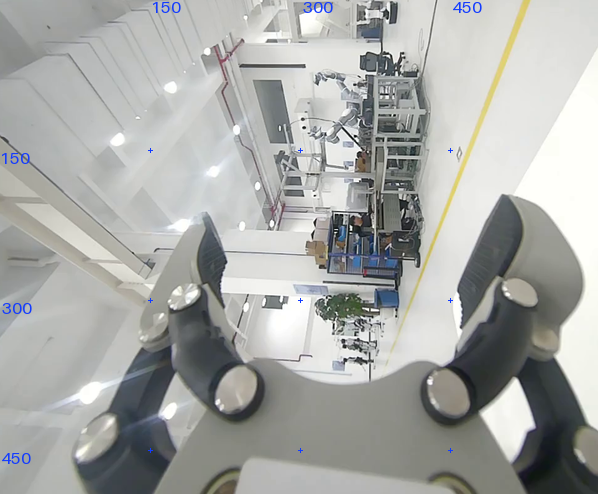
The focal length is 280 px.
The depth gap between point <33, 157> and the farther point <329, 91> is 3.20 metres.
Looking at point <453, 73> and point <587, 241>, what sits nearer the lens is point <587, 241>.
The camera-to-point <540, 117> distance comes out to 1.23 metres.
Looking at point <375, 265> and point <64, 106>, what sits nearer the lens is point <64, 106>.
